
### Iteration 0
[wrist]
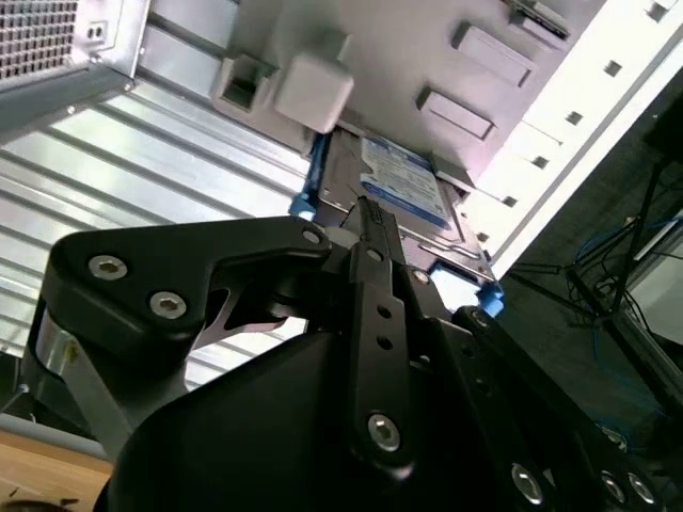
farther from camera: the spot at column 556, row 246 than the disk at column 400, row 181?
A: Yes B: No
A
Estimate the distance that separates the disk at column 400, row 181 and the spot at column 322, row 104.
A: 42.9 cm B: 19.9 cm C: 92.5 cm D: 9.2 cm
D
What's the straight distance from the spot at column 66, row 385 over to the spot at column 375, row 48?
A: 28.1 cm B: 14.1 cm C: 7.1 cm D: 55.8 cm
A
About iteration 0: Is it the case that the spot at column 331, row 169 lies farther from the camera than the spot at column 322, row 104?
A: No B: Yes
B
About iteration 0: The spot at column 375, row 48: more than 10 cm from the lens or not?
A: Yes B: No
A

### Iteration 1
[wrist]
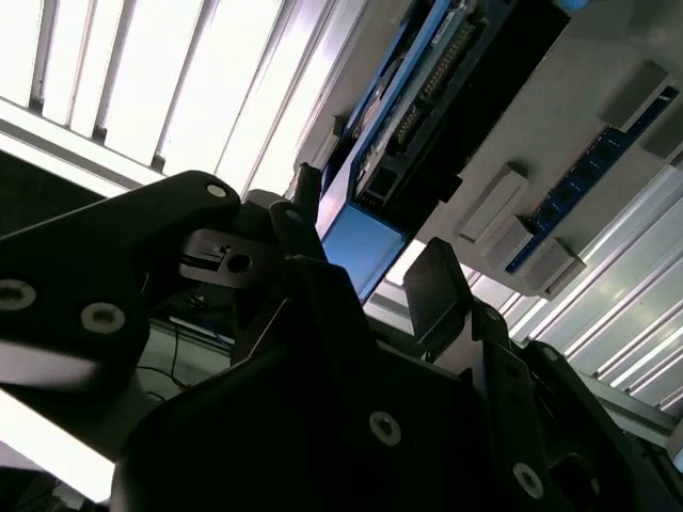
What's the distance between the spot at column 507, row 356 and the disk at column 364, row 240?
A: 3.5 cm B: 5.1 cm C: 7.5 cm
B
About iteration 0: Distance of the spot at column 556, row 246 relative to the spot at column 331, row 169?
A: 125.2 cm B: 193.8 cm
A

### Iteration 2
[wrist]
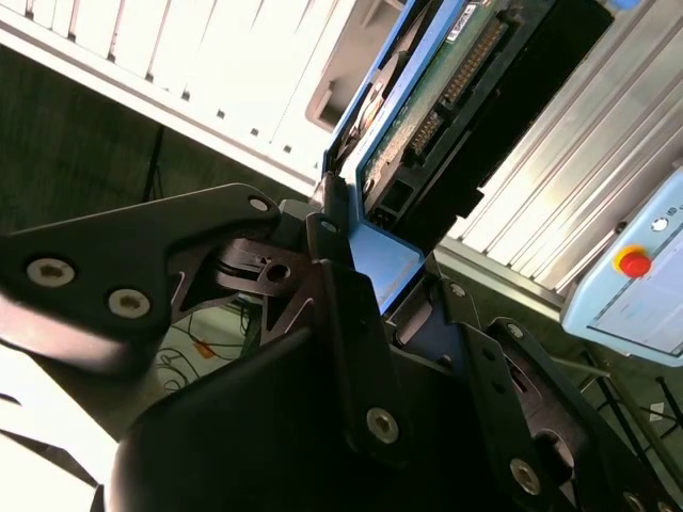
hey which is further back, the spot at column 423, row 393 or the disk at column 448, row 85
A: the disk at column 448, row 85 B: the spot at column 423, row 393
A
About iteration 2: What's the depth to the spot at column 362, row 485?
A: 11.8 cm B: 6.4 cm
B
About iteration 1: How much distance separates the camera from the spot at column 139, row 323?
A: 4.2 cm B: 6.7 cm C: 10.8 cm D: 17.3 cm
B
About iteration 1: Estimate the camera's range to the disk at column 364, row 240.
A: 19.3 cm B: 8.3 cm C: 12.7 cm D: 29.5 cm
C
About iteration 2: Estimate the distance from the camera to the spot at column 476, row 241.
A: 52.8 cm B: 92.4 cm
A
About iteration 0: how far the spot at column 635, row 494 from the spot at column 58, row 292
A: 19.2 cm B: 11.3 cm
B
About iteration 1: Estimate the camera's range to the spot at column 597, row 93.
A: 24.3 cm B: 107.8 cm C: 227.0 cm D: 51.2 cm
A
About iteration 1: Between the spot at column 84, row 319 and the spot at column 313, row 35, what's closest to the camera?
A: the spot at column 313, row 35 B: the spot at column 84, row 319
B
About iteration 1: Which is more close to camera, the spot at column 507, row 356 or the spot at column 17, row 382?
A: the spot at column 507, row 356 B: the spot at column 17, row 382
B
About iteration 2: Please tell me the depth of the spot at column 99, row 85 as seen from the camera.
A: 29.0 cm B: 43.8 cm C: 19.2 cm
B
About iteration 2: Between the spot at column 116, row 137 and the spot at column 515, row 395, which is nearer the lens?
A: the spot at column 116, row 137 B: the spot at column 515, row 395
B
